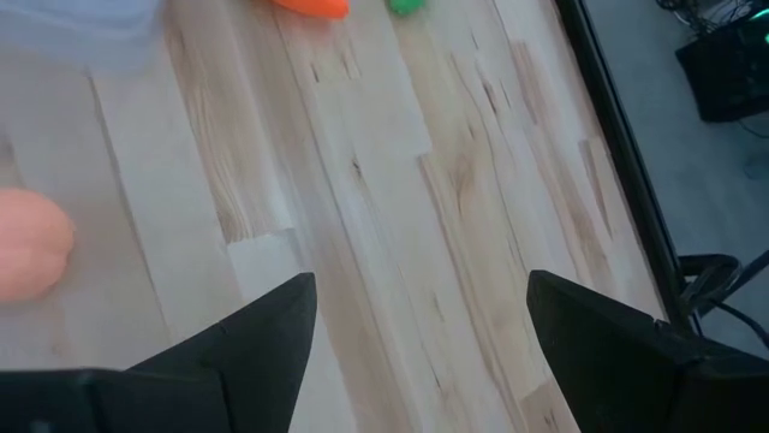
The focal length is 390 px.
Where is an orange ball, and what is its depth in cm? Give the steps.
Pixel: (36, 224)
Edge pixels: (36, 193), (36, 296)
Span in the image = 296 − 193 = 103 px
Actual span ≈ 4.8 cm
Distance = focal length × actual span / span in the image = 390 × 4.8 / 103 = 18.2 cm
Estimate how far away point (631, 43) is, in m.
2.170
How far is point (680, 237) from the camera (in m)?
2.016
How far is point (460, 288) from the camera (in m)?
0.311
